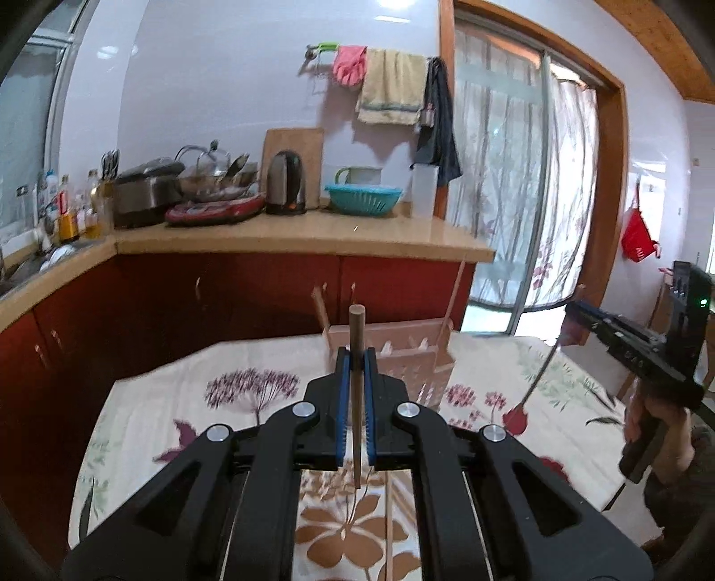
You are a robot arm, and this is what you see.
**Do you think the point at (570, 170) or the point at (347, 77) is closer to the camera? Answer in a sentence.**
Checking the point at (570, 170) against the point at (347, 77), the one with less depth is the point at (347, 77).

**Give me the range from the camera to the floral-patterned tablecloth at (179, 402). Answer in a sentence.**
The estimated depth of the floral-patterned tablecloth at (179, 402) from the camera is 36.0 cm.

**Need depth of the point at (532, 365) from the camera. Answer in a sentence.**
The camera's distance to the point at (532, 365) comes out to 50.8 cm.

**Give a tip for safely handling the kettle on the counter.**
Lift it by its handle and keep it upright, in case there is hot water inside.

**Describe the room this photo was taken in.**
It is a home kitchen with dark red cabinets, a light wood-toned countertop and pale shiny walls.

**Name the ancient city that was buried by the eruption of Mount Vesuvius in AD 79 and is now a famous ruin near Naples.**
The city was Pompeii.

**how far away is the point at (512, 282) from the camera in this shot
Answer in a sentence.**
Along the camera's viewing axis, the point at (512, 282) is 152.4 cm out.

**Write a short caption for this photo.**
A robot gripper holds a thin wooden stick upright over a flowery table in a kitchen.

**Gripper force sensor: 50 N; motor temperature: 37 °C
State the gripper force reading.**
The gripper force reading is 50 N.

